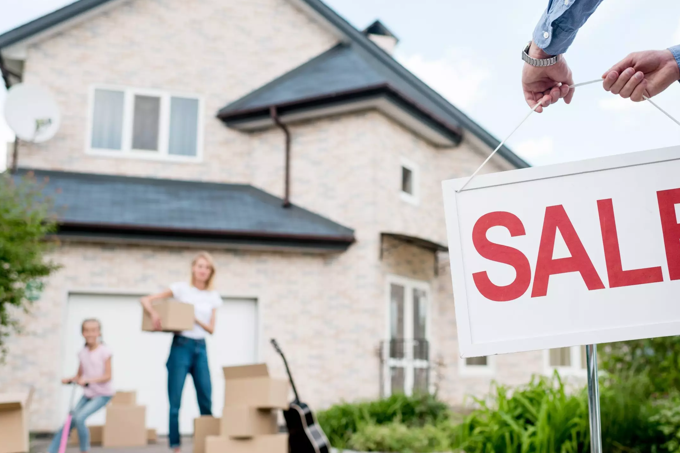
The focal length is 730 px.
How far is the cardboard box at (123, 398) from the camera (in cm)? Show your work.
Endpoints: (111, 398), (136, 398)
Real size ≈ 35.6 cm
Size in pixels = 136 − 111 = 25 px
Distance from the camera = focal length × real size / size in pixels = 730 × 35.6 / 25 = 1039.5 cm
